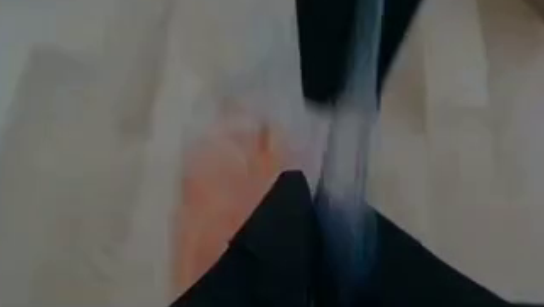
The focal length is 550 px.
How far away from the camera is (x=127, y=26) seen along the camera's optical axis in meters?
0.357

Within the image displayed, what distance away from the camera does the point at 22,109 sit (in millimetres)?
324

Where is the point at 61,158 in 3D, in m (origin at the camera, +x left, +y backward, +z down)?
(0.122, -0.315, 0.003)

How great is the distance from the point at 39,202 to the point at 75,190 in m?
0.020

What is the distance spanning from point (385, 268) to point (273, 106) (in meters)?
0.282

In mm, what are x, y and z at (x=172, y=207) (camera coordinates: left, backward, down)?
(57, -312, 30)

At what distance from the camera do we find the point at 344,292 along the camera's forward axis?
0.076m

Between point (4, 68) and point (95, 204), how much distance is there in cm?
10.9

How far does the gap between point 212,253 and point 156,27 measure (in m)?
0.154

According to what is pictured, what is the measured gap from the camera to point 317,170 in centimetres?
33.2

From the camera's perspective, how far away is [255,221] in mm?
84

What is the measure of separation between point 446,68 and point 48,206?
26.7cm

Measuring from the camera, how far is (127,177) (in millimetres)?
316

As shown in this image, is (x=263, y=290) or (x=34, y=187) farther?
(x=34, y=187)

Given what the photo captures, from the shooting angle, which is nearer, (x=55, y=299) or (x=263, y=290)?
(x=263, y=290)

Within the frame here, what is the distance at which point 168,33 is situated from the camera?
14.11 inches

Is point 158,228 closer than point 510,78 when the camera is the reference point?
Yes

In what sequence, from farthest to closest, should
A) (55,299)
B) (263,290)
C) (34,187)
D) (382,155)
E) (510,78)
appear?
1. (510,78)
2. (382,155)
3. (34,187)
4. (55,299)
5. (263,290)

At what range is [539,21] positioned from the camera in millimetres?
404

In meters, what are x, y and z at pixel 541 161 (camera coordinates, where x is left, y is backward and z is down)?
(-0.170, -0.356, 0.005)

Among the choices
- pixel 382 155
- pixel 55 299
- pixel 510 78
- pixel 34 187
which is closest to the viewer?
pixel 55 299

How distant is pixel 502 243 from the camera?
13.00 inches
